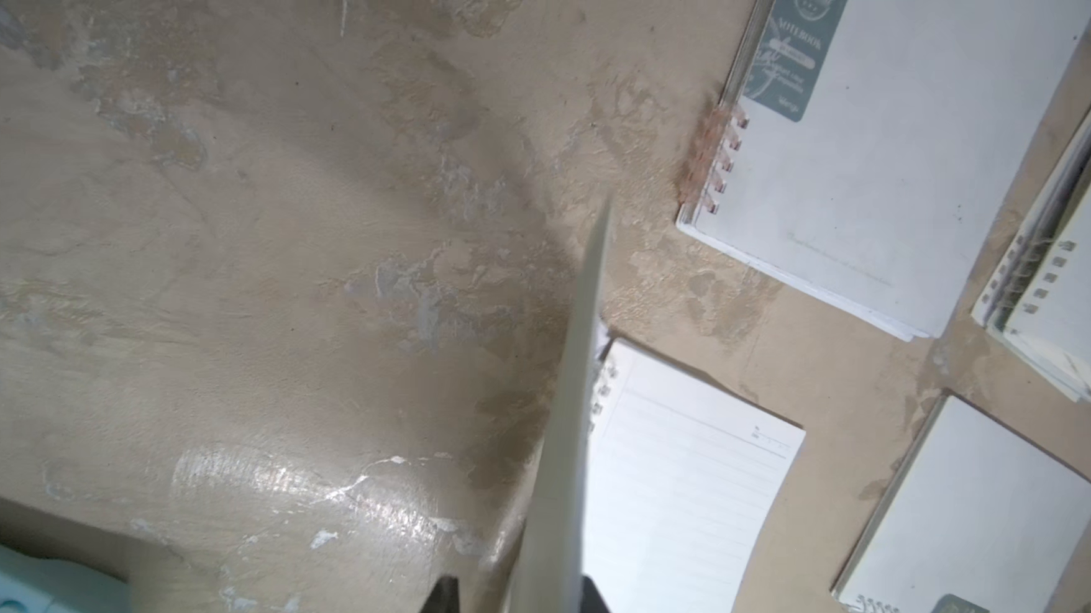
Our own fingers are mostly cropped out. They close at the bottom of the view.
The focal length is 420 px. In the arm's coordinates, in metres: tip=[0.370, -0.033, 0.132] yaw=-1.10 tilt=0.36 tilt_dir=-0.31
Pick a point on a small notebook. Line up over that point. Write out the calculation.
Small notebook: pixel (974, 531)
Going straight down, the gripper lands at: (518, 593)
Offset right in the picture: about 0.382 m
Offset up in the picture: about -0.118 m (as if seen from straight overhead; perspective puts the point's pixel above the landing spot)
Picture right, in the arm's axes = (cos(yaw), sin(yaw)) = (cos(-1.10), sin(-1.10)) = (0.454, -0.891)
Picture up, in the arm's axes = (-sin(yaw), cos(yaw)) = (0.891, 0.454)
Move = offset right * picture right + offset up * picture up = 0.382 * (0.454, -0.891) + (-0.118) * (0.891, 0.454) = (0.068, -0.394) m
New position = tip + move = (0.370, -0.033) + (0.068, -0.394) = (0.438, -0.427) m
Distance to move = sqrt(0.068^2 + (-0.394)^2) = 0.400 m
Lined up before moving (within 0.02 m)? 0.400 >= 0.02, so no
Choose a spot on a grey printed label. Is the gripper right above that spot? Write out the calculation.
Grey printed label: pixel (800, 29)
Going straight down, the gripper lands at: (518, 593)
Offset right in the picture: about 0.160 m
Offset up in the picture: about 0.167 m
Picture right, in the arm's axes = (cos(yaw), sin(yaw)) = (cos(-1.10), sin(-1.10)) = (0.454, -0.891)
Picture up, in the arm's axes = (-sin(yaw), cos(yaw)) = (0.891, 0.454)
Move = offset right * picture right + offset up * picture up = 0.160 * (0.454, -0.891) + 0.167 * (0.891, 0.454) = (0.221, -0.067) m
New position = tip + move = (0.370, -0.033) + (0.221, -0.067) = (0.591, -0.100) m
Distance to move = sqrt(0.221^2 + (-0.067)^2) = 0.231 m
Lined up (within 0.02 m)? 0.231 >= 0.02, so no
